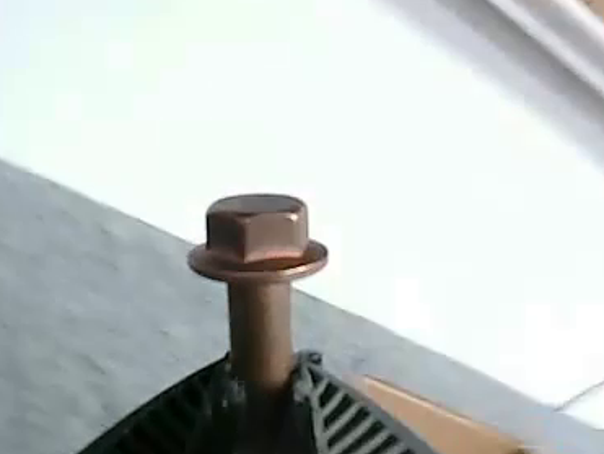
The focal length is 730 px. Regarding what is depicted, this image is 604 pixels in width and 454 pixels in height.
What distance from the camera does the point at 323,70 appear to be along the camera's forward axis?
18.28 inches

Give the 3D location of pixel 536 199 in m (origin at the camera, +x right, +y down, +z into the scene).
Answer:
(0.176, -0.020, 0.566)

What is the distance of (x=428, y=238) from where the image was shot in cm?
55.8

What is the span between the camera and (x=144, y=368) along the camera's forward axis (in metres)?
0.362

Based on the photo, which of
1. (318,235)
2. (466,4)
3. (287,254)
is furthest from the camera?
(318,235)

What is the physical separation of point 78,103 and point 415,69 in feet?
0.693

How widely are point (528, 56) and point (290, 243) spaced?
43.5 centimetres

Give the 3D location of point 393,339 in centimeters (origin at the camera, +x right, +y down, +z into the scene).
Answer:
(7.4, 9.1, 59.3)

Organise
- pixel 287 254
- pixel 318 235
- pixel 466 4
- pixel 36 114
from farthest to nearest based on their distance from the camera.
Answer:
pixel 318 235 > pixel 466 4 > pixel 36 114 > pixel 287 254

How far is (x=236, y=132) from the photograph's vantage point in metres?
0.469

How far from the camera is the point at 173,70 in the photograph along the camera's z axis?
437mm

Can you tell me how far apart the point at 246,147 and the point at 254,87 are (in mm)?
40

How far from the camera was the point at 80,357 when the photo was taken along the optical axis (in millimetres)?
340

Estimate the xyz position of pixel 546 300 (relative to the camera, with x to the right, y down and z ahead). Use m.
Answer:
(0.206, 0.062, 0.629)

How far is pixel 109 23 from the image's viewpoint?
0.413 meters

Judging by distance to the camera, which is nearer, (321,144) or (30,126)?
(30,126)

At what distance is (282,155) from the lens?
48.6 cm

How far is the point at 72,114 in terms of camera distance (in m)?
0.434

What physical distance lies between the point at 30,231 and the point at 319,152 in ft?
0.635

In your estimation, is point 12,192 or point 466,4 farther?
point 466,4

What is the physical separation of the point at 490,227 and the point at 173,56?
10.87 inches

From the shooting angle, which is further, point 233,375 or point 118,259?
point 118,259

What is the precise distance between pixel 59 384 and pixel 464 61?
325 mm
